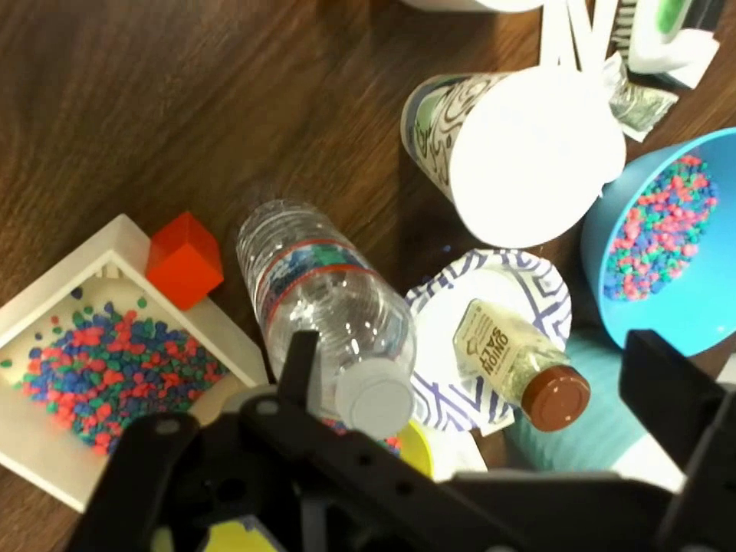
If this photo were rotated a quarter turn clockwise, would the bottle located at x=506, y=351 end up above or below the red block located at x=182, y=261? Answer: below
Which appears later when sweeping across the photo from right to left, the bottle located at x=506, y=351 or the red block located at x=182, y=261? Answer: the red block
